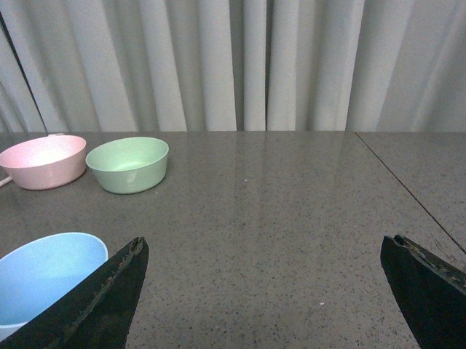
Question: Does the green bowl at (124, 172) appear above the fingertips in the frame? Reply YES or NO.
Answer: YES

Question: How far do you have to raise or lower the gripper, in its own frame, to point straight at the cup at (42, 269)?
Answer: down 9.8 cm

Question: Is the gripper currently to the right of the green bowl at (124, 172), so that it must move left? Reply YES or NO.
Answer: YES

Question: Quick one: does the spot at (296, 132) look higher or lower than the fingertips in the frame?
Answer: higher

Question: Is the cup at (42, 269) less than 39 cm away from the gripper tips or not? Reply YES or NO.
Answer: YES

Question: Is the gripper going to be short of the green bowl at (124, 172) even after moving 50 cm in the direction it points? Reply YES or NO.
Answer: NO

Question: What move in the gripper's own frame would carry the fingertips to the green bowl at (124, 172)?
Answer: left 15.2 cm; down 11.4 cm; forward 25.5 cm

